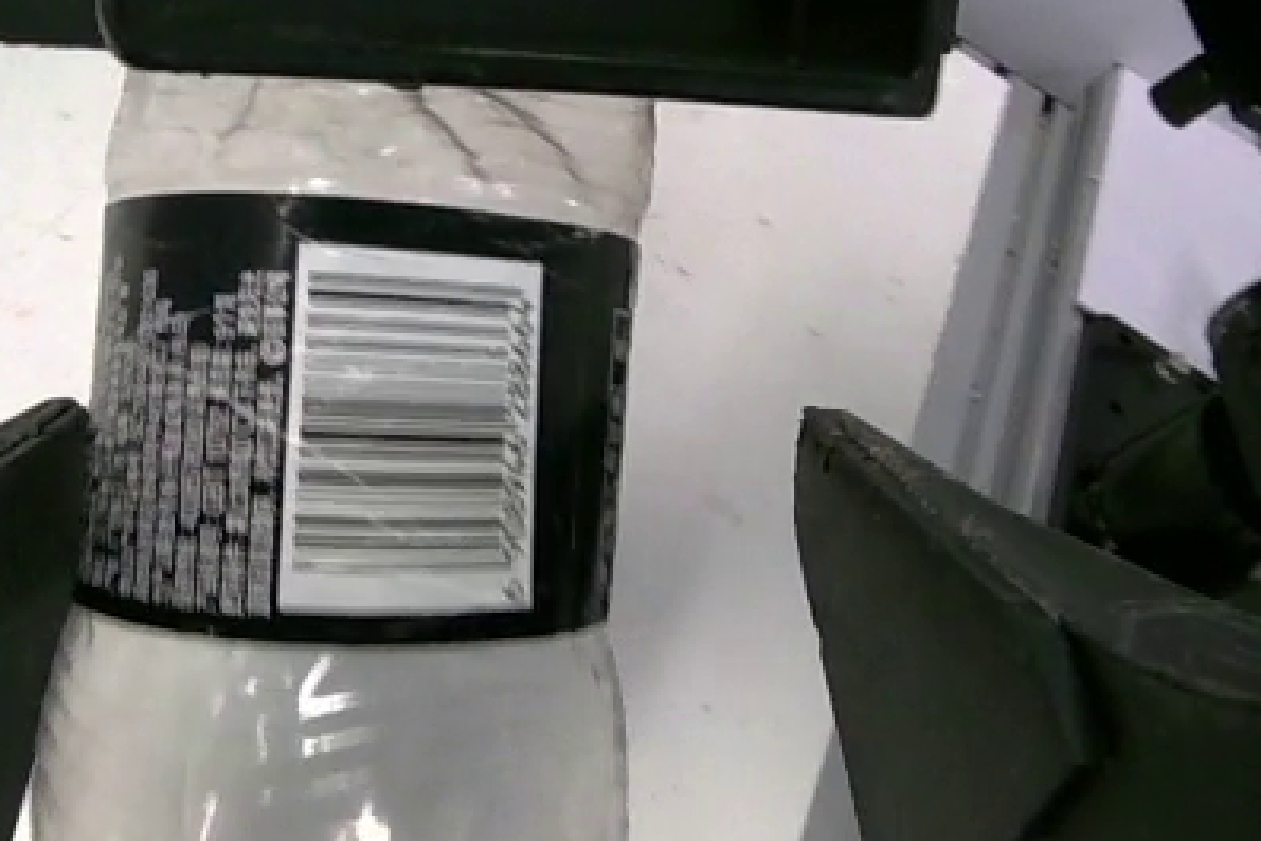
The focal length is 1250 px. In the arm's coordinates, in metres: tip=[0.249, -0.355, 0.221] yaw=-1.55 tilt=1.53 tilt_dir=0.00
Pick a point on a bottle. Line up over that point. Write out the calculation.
Bottle: pixel (331, 782)
Spot straight below the gripper: (442, 434)
Gap right in the image ~ -0.013 m
Gap up in the image ~ -0.045 m
Image right, in the arm's axes = (cos(yaw), sin(yaw)) = (cos(-1.55), sin(-1.55)) = (0.021, -1.000)
Image up, in the arm's axes = (-sin(yaw), cos(yaw)) = (1.000, 0.021)
Move = gap right * image right + gap up * image up = -0.013 * (0.021, -1.000) + (-0.045) * (1.000, 0.021) = (-0.045, 0.012) m
Goal = tip + move = (0.249, -0.355) + (-0.045, 0.012) = (0.204, -0.343) m
Length of the move = sqrt((-0.045)**2 + 0.012**2) = 0.047 m
Lined up before moving (within 0.02 m)? 0.047 >= 0.02, so no
